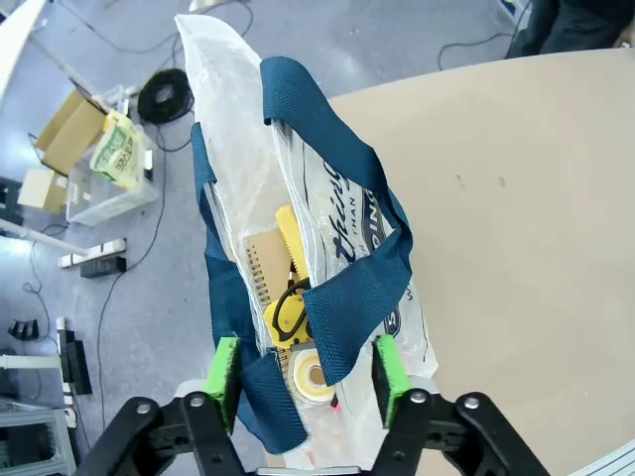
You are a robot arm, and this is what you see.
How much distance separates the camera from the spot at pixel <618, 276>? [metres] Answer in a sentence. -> The camera is 0.37 meters from the spot at pixel <618, 276>.
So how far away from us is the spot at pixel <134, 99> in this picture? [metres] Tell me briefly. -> 1.77 meters from the camera.
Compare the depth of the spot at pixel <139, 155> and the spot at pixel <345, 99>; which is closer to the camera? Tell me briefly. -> The spot at pixel <345, 99>, I think.
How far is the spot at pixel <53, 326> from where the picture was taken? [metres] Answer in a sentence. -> I'd say 1.71 meters.
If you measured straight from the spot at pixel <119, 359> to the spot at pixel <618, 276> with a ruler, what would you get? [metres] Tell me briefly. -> About 1.93 meters, straight-line.
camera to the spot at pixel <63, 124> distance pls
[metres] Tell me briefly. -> 1.53 meters from the camera.
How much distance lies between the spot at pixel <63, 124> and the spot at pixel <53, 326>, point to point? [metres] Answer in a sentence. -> They're about 1.19 meters apart.
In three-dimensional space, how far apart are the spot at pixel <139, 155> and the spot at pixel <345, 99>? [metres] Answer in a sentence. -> They're about 1.39 meters apart.
